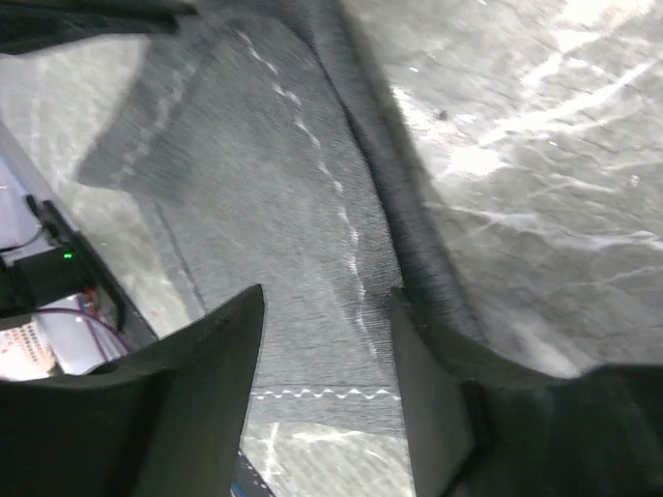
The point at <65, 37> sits 13.6cm from the camera.
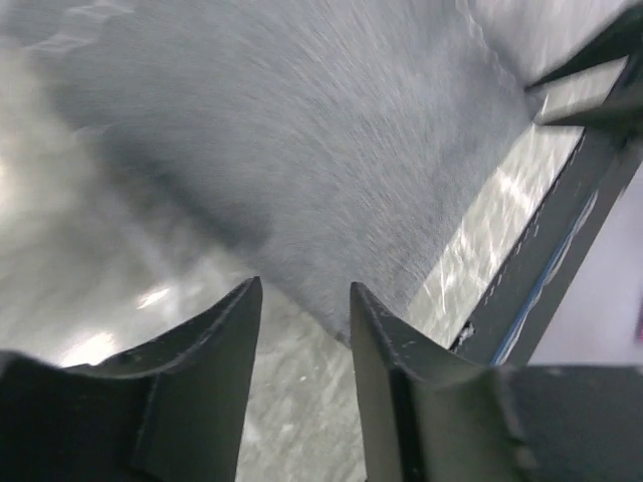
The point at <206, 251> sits 21.1cm from the camera.
